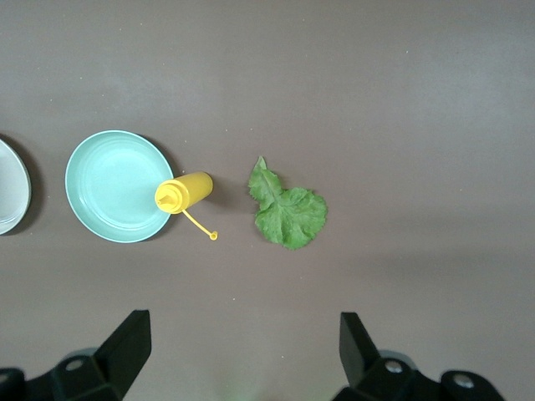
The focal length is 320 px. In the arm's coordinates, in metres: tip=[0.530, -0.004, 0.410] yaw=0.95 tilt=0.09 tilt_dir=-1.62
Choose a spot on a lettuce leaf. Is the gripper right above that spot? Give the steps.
Lettuce leaf: at (287, 210)
Where the gripper would land: (278, 198)
Error right in the picture ≈ 0.014 m
Error up in the picture ≈ -0.023 m
Picture right, in the arm's axes = (cos(yaw), sin(yaw)) = (cos(0.95), sin(0.95)) = (0.582, 0.813)
Picture up, in the arm's axes = (-sin(yaw), cos(yaw)) = (-0.813, 0.582)
Move = error right · picture right + error up · picture up = 0.014 · (0.582, 0.813) + (-0.023) · (-0.813, 0.582) = (0.027, -0.002) m
New position = tip + move = (0.530, -0.004) + (0.027, -0.002) = (0.557, -0.006) m
Length of the move = √(0.027² + (-0.002)²) = 0.027 m
Lined up (within 0.02 m)? 0.027 ≥ 0.02, so no
